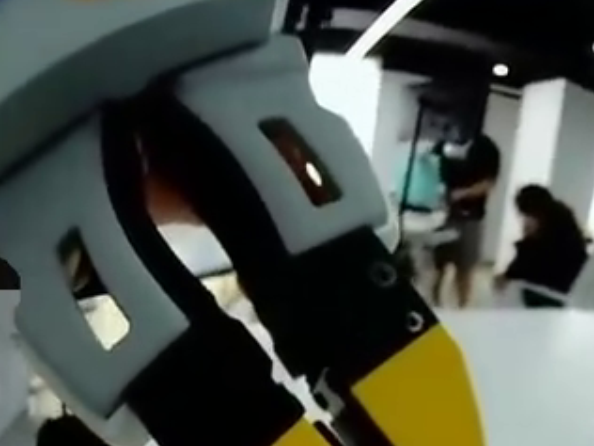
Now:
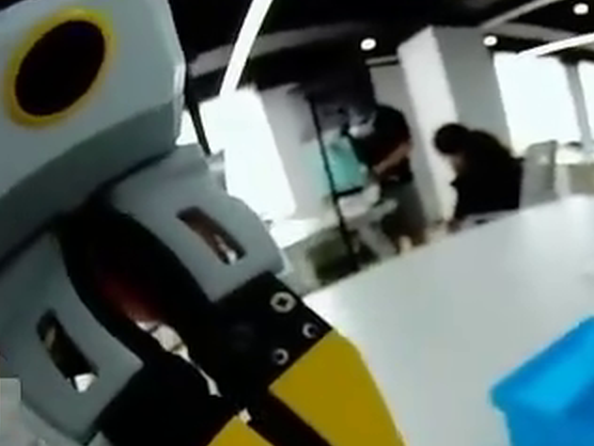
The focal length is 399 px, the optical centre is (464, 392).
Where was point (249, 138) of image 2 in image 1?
[356, 111]
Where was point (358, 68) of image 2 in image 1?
[480, 90]
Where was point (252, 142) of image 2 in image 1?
[358, 117]
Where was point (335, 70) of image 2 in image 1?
[458, 83]
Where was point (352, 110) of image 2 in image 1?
[455, 129]
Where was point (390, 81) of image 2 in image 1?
[502, 114]
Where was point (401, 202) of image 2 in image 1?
[462, 235]
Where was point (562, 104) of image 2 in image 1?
out of view
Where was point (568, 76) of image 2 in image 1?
out of view
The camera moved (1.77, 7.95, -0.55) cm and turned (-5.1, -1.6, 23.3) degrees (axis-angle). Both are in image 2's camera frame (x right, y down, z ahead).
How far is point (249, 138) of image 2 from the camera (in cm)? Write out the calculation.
Match in image 1: (356, 111)
Lens distortion: too large to triangulate
Depth ≈ 251.7 cm
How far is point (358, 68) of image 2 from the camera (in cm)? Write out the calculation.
Match in image 1: (480, 90)
Lens distortion: too large to triangulate
Depth ≈ 129.0 cm
